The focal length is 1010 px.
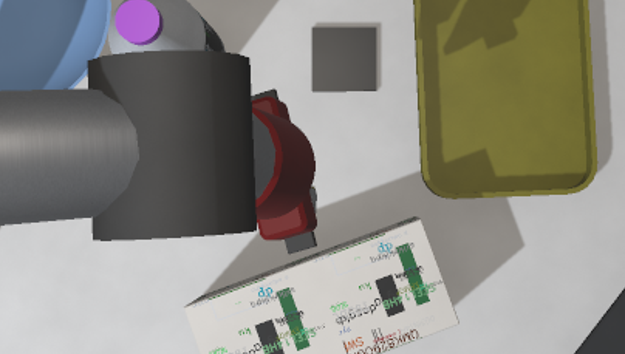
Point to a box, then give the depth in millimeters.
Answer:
[321,314], 781 millimeters

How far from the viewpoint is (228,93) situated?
0.456 metres

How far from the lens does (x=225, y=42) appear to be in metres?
0.880

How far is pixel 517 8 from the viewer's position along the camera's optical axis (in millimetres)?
865

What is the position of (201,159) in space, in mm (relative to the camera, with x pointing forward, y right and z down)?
(446, -48, -8)

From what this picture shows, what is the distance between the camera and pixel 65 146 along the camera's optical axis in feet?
1.408

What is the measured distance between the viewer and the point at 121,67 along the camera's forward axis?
44.6 centimetres

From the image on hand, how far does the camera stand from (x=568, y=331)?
0.862 m

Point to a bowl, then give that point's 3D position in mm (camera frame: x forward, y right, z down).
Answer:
(0, 2), at (885, -267, -151)

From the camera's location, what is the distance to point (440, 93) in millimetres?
867

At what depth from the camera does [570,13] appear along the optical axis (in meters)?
0.863
